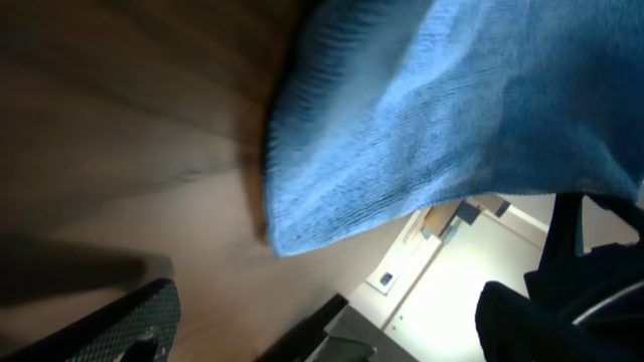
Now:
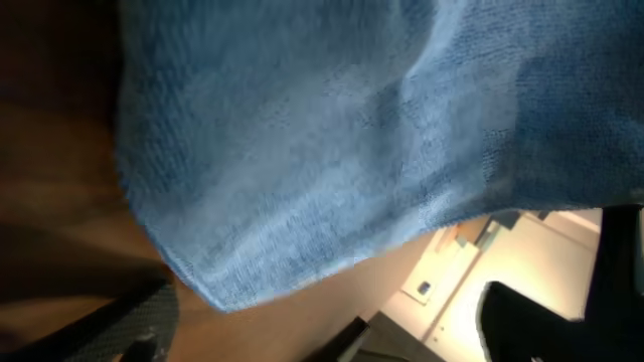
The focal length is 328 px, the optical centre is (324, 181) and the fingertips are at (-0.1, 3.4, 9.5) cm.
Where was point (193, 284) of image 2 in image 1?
[272, 228]
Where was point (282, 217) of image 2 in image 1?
[332, 183]
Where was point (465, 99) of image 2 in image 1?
[465, 103]
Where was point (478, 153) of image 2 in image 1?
[471, 145]
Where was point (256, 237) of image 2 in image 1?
[314, 197]
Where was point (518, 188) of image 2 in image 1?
[496, 176]
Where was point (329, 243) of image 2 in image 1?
[358, 209]
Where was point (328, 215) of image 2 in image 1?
[360, 186]
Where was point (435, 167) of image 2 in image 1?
[438, 154]
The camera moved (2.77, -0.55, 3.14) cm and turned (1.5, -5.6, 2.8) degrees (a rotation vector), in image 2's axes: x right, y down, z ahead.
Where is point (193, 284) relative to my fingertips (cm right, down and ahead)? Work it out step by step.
Same point in image 1: (272, 228)
Lens distortion: small
Without the rotation = (272, 228) rotated by (-1.5, 5.6, -2.8) degrees = (307, 238)
Shift in x = 307 − 193 = 114 px
Pixels from centre = 307 − 324 = -17 px
Depth = (focal length × move right − pixels from centre × move ahead) ÷ shift = (328 × 2.77 − (-17) × 3.14) ÷ 114 = (908.56 − (-53.38)) ÷ 114 = 961.94 ÷ 114 = 8.4 cm
Right of the camera = (x − centre x) × depth ÷ focal length = (193 − 324) × 8.4 ÷ 328 = -3.4 cm
Down from the camera = (y − centre y) × depth ÷ focal length = (284 − 181) × 8.4 ÷ 328 = 2.6 cm
Offset = (right, down, depth) − fingertips = (-3.4, 2.6, 8.4) − (-0.1, 3.4, 9.5) = (-3.3, -0.8, -1.1) cm
Between the fingers? maybe
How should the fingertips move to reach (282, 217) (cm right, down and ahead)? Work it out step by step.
Same point in image 1: (332, 183)
Lens distortion: small
Without the rotation = (332, 183) rotated by (-1.5, 5.6, -2.8) degrees = (365, 190)
Shift in x = 365 − 282 = 83 px
Pixels from centre = 365 − 324 = 41 px
Depth = (focal length × move right − pixels from centre × move ahead) ÷ shift = (328 × 2.77 − 41 × 3.14) ÷ 83 = (908.56 − 128.74) ÷ 83 = 779.82 ÷ 83 = 9.4 cm
Right of the camera = (x − centre x) × depth ÷ focal length = (282 − 324) × 9.4 ÷ 328 = -1.2 cm
Down from the camera = (y − centre y) × depth ÷ focal length = (217 − 181) × 9.4 ÷ 328 = 1.0 cm
Offset = (right, down, depth) − fingertips = (-1.2, 1.0, 9.4) − (-0.1, 3.4, 9.5) = (-1.1, -2.4, -0.1) cm
Between the fingers? no
